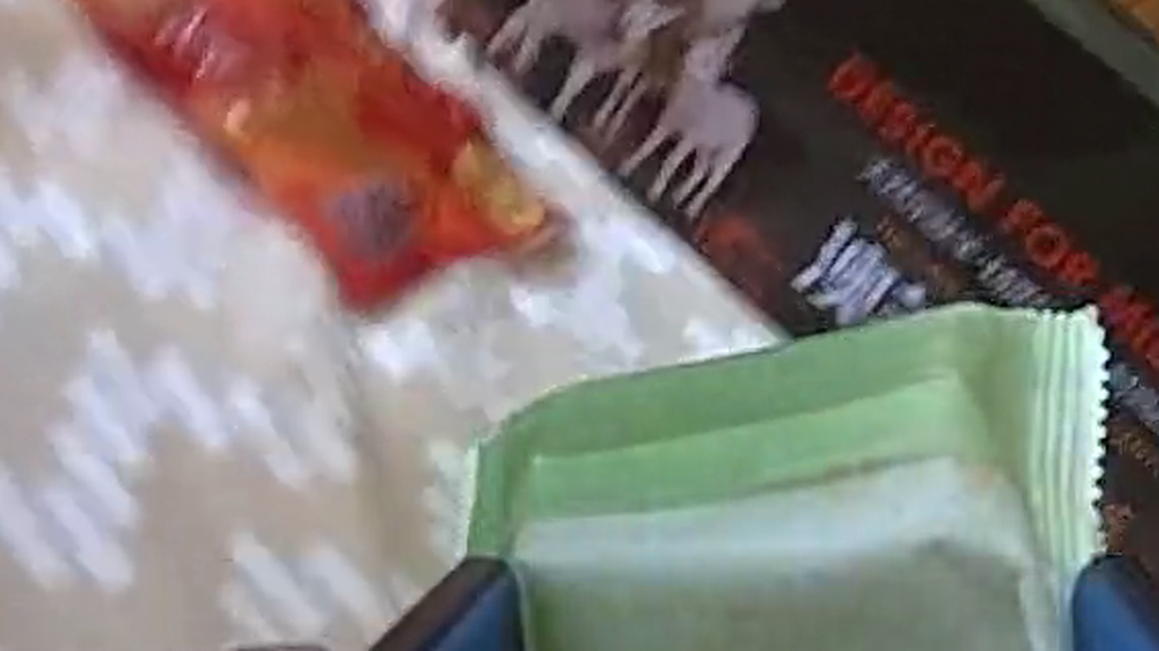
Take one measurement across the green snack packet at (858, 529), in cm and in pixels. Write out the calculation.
Actual span ≈ 5.4 cm
Endpoints: (510, 563), (1095, 507)
Span in pixels = √((1095 - 510)² + (563 - 507)²) = 588 px
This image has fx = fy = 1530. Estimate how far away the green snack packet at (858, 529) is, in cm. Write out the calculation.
Distance = focal length · actual span / span in pixels = 1530 · 5.4 / 588 = 14.1 cm
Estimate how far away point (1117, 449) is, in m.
0.287
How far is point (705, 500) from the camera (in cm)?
13.6
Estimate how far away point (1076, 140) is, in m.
0.282
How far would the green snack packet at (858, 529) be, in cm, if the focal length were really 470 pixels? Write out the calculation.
Distance = focal length · actual span / span in pixels = 470 · 5.4 / 588 = 4.3 cm
